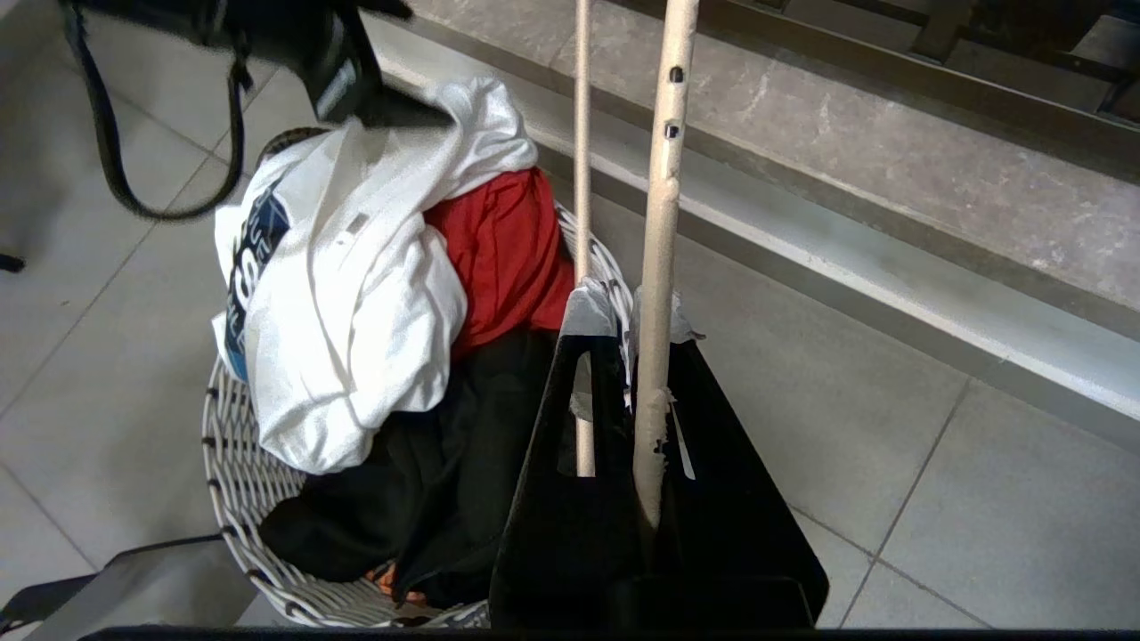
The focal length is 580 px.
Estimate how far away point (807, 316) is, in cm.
71.4
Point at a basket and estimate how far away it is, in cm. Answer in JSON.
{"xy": [251, 482], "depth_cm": 48.1}
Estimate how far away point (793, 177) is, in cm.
49.4
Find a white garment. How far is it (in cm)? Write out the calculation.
Pixel: (350, 305)
Endpoints: (325, 134), (442, 394)
Span in the image = √((442 − 325)² + (394 − 134)²) = 285 px
Physical span ≈ 19.6 cm
Depth = focal length × physical span / span in the image = 580 × 19.6 / 285 = 39.9 cm
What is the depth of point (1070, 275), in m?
0.410
